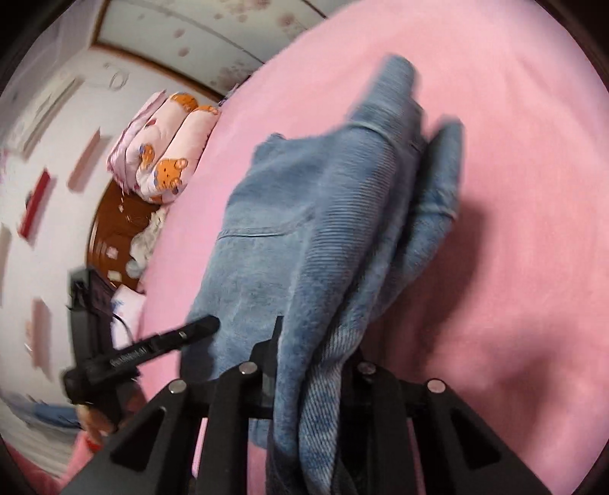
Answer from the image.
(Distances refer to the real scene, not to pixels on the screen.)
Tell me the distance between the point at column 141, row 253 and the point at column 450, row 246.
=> approx. 151.3 centimeters
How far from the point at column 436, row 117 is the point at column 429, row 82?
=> approx. 6.8 centimeters
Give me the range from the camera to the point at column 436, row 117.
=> approx. 16.1 centimeters
